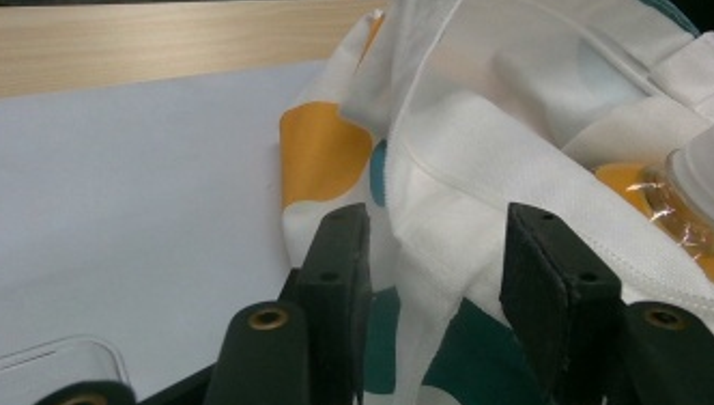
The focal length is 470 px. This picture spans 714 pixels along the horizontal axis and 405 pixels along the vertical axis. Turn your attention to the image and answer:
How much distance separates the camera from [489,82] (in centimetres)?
21.8

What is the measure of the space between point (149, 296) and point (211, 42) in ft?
0.70

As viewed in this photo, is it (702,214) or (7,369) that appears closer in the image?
(702,214)

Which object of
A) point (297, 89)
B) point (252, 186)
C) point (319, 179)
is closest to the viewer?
point (319, 179)

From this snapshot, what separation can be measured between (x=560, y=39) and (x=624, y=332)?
168 mm

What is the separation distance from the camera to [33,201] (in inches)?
9.21

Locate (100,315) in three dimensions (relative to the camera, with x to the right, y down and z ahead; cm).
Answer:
(-11.3, 5.0, 21.3)

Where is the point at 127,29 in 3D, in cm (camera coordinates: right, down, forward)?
(-15.9, -12.1, 34.1)

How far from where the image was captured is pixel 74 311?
8.33 inches

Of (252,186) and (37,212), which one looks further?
(252,186)

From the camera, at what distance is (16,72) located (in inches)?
11.55

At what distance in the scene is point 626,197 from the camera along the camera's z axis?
143 millimetres

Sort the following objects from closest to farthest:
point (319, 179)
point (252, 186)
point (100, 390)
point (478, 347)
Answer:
1. point (100, 390)
2. point (478, 347)
3. point (319, 179)
4. point (252, 186)

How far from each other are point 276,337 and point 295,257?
169 mm

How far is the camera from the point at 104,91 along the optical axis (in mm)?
281

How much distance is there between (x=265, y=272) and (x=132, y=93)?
0.14 meters

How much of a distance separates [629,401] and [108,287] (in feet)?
0.72

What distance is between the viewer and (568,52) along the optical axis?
0.20 meters

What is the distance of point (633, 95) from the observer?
0.19 meters

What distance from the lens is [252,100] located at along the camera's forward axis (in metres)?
0.31

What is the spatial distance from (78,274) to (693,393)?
237 millimetres

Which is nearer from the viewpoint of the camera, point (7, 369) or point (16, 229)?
point (7, 369)

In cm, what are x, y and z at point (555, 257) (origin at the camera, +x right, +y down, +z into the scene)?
(3.4, 0.9, 7.7)
